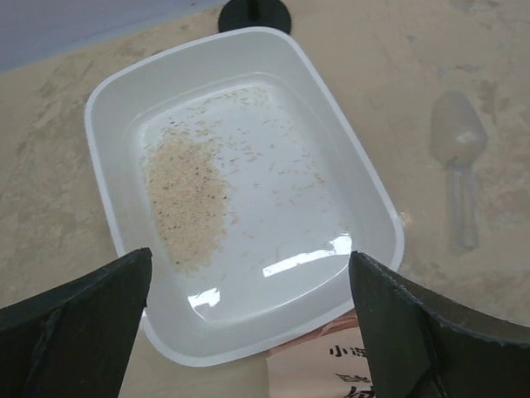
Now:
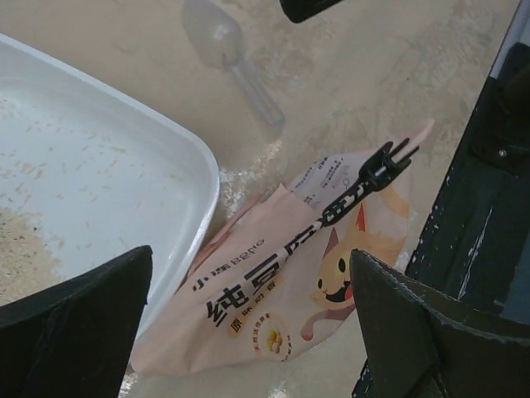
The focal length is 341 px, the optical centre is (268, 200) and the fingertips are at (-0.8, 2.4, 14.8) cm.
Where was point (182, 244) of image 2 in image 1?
[323, 292]
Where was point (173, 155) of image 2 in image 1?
[361, 215]
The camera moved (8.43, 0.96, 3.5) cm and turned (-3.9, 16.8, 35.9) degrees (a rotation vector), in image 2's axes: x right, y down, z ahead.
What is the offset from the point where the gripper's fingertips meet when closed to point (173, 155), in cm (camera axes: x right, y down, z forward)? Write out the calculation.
In image 1: (361, 215)
Lens distortion: small
Without the rotation = (361, 215) rotated by (3.9, -16.8, -35.9) degrees = (250, 167)
Disparity in x = 250 - 173 = 77 px
Pixels from centre = 250 - 268 = -18 px
Depth = (focal length * move right - pixels from centre * move ahead) / disparity = (341 * 8.43 - (-18) * 3.5) / 77 = (2874.63 - (-63)) / 77 = 2937.63 / 77 = 38.2 cm
Right of the camera = (x - centre x) * depth / focal length = (173 - 268) * 38.2 / 341 = -10.6 cm
Down from the camera = (y - centre y) * depth / focal length = (155 - 200) * 38.2 / 341 = -5.0 cm
From the fingertips = (right, down, depth) - fingertips = (-10.6, -5.0, 38.2) - (-0.8, 2.4, 14.8) = (-9.8, -7.4, 23.4) cm
Would the fingertips close on that exact spot? no
